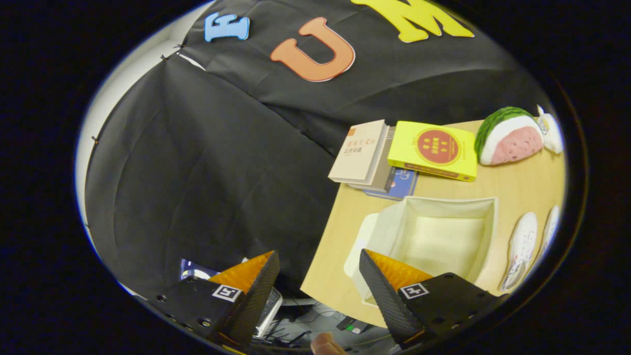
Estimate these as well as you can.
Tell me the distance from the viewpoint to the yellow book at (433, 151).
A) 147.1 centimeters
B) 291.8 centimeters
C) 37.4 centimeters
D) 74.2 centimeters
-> C)
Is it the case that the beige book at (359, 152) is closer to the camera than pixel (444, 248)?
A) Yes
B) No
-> B)
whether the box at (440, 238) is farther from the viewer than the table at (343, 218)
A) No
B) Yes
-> A)
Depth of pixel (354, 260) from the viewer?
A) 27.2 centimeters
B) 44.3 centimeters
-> B)
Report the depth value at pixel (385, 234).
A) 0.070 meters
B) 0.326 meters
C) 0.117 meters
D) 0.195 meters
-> B)
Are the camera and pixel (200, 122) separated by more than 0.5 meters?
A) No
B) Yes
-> B)
